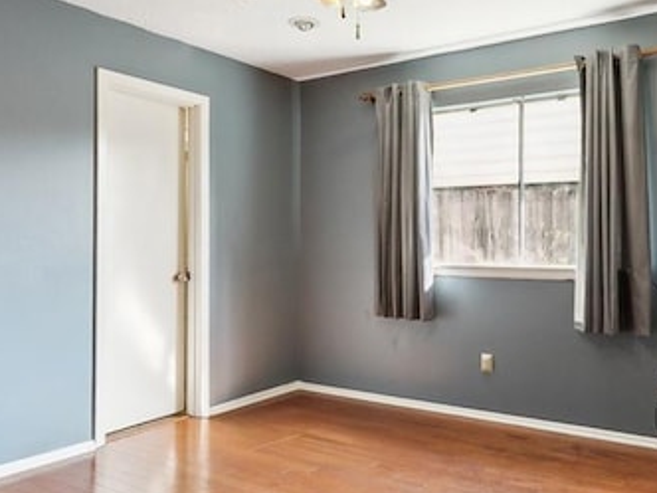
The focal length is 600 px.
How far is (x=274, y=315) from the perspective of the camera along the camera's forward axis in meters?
4.80

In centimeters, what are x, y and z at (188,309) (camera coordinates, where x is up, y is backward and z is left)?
(-44, -438, 92)

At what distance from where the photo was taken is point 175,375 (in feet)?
14.3

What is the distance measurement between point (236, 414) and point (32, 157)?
2.02 meters

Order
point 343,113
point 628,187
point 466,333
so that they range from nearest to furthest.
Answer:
point 628,187 → point 466,333 → point 343,113

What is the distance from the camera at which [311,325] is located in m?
4.87

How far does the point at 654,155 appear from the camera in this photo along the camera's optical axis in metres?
3.15

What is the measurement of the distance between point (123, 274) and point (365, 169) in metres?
1.78

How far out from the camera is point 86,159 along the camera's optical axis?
3678mm

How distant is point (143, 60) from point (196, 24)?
16.2 inches

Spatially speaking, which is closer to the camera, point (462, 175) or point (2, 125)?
point (2, 125)

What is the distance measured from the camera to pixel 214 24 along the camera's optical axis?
3.82m

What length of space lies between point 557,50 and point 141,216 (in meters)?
2.83

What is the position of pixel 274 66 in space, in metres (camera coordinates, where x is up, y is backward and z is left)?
(1.34, -4.65, 0.37)

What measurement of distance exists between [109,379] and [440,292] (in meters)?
2.14

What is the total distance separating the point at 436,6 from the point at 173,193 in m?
2.15

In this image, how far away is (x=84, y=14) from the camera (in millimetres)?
3679

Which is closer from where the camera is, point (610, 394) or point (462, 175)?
point (610, 394)

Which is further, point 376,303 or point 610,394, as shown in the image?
point 376,303

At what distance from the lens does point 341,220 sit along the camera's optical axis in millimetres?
4668

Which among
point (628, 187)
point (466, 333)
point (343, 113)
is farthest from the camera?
point (343, 113)

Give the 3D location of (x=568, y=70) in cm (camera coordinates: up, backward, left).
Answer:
(106, -346, -145)

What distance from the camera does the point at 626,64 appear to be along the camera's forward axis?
3143 millimetres
